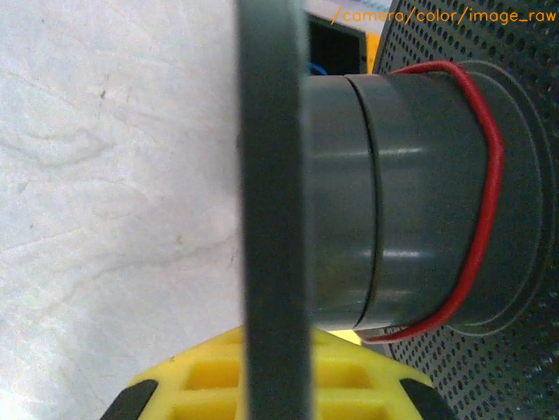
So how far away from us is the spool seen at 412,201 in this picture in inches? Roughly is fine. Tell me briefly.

3 in or so.

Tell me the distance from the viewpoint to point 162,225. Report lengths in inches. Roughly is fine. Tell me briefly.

Maybe 13 in.

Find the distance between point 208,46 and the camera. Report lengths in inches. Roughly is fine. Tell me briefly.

It's about 15 in away.

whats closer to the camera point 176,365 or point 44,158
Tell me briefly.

The nearer one is point 176,365.

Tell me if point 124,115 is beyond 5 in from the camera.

Yes

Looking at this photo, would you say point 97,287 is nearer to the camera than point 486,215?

No

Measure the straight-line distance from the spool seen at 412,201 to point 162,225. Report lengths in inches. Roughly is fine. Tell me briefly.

Around 12 in, point to point.

